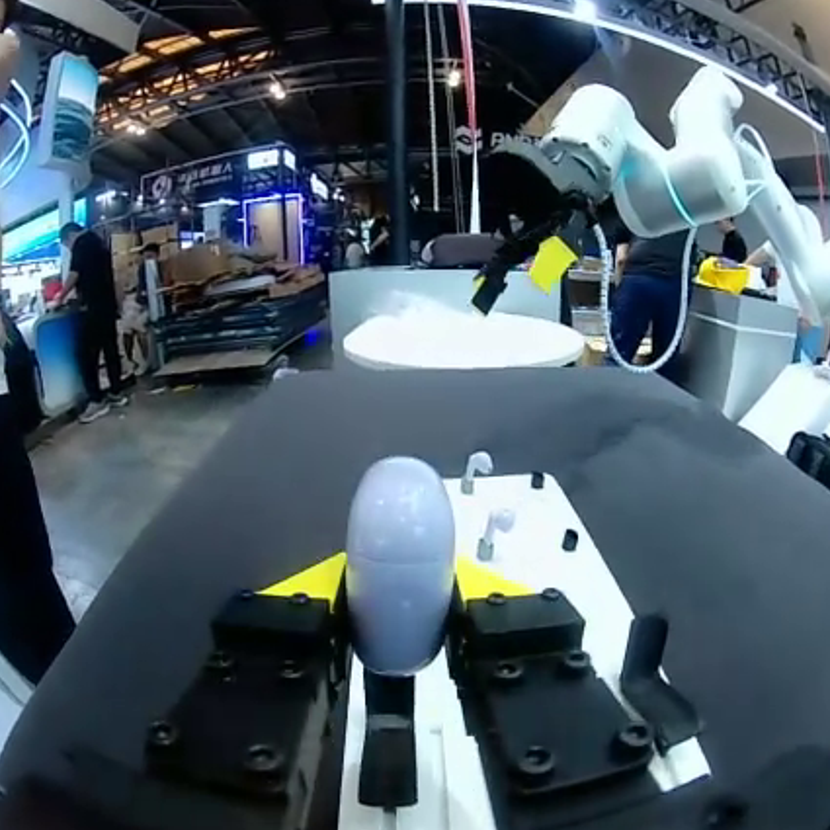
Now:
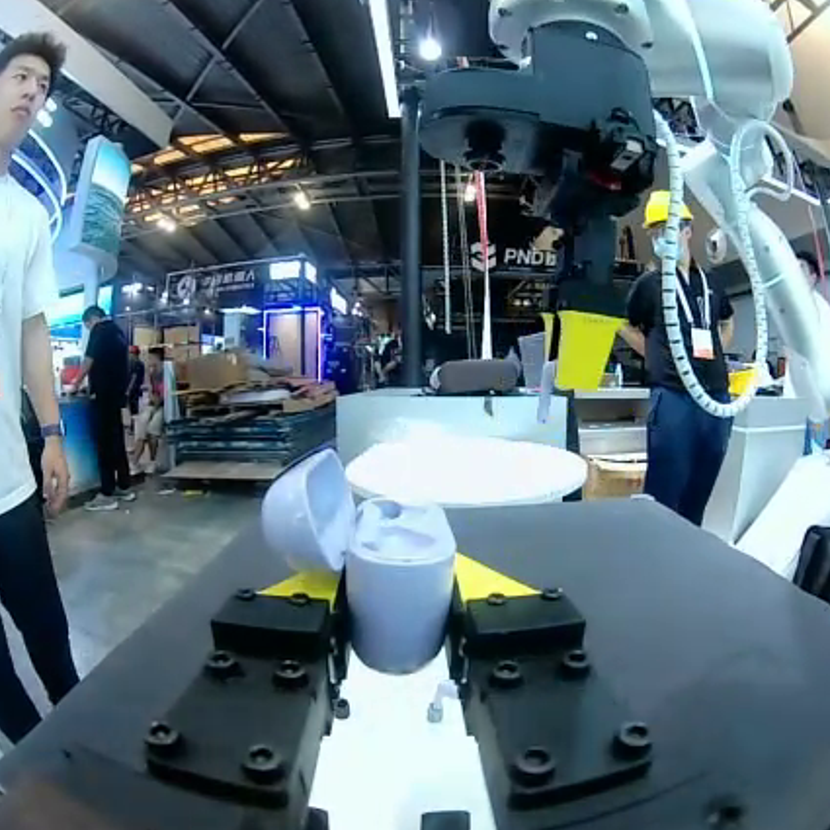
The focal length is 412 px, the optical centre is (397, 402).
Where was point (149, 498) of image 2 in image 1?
[142, 400]
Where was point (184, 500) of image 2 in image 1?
[176, 397]
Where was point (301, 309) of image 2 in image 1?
[281, 197]
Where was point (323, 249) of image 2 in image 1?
[301, 136]
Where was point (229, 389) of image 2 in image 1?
[214, 280]
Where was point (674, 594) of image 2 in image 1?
[682, 453]
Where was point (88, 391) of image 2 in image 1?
[77, 303]
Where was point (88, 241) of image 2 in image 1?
[59, 155]
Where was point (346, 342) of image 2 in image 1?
[328, 227]
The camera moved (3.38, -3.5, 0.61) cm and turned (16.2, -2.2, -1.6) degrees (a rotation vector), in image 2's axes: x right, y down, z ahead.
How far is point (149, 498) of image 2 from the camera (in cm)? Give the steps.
Same point in image 1: (142, 400)
Lens distortion: too large to triangulate
Depth by eye ≈ 254.8 cm
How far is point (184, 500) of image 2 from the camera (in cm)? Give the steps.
Same point in image 1: (176, 397)
Lens distortion: too large to triangulate
Depth by eye ≈ 259.2 cm
